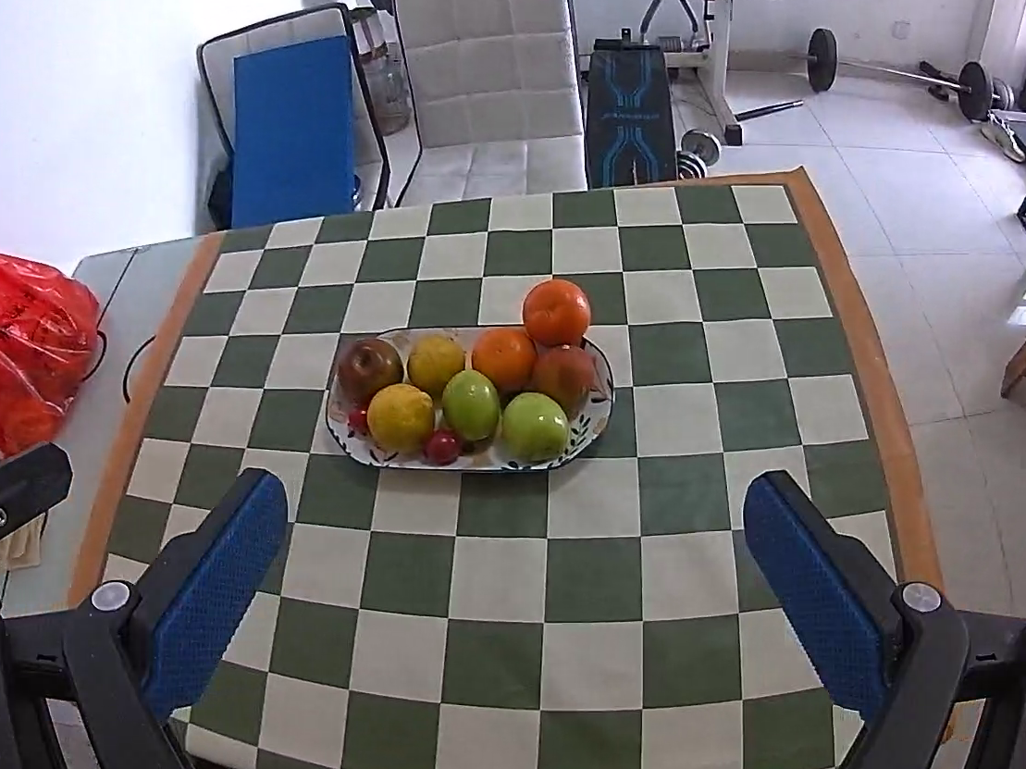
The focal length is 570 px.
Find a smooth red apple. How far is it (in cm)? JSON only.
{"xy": [565, 371], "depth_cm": 48.5}
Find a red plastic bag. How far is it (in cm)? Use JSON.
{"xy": [36, 354], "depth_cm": 53.8}
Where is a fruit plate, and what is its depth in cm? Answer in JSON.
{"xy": [483, 459], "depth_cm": 49.0}
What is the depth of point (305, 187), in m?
1.145
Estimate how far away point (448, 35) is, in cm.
115.0
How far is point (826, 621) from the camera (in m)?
0.073
